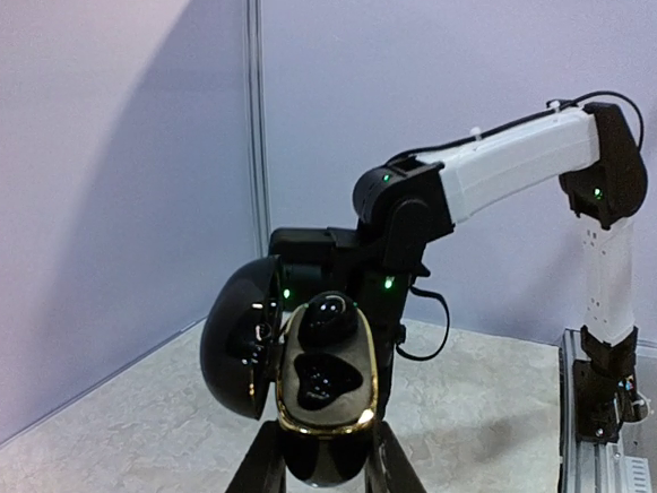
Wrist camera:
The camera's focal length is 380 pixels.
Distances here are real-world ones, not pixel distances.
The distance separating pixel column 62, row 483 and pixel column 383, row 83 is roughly 86.7 centimetres.
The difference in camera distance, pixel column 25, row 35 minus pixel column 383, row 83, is -34.0 centimetres.
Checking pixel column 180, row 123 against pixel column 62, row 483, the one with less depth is pixel column 62, row 483.
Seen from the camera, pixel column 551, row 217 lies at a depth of 63.8 centimetres.
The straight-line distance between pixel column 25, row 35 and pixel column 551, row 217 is 92.6 centimetres.
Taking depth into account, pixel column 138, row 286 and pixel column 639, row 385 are 92.8 centimetres apart.
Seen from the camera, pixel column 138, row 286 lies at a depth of 65.7 centimetres.
